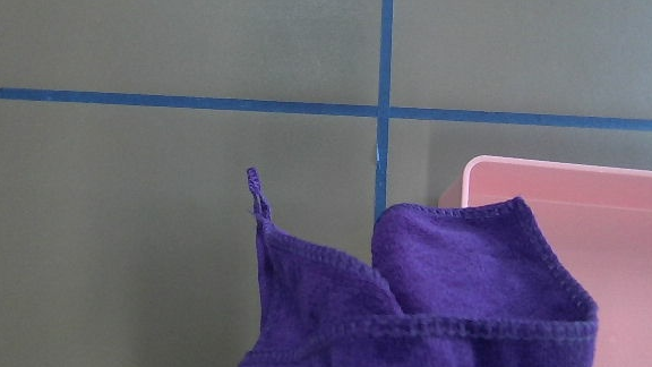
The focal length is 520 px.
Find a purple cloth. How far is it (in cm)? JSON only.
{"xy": [412, 357], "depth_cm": 15.9}
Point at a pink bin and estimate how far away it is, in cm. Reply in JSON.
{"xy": [638, 312], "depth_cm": 44.3}
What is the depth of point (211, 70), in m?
0.460
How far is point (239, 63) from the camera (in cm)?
46.1
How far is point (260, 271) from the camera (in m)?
0.206
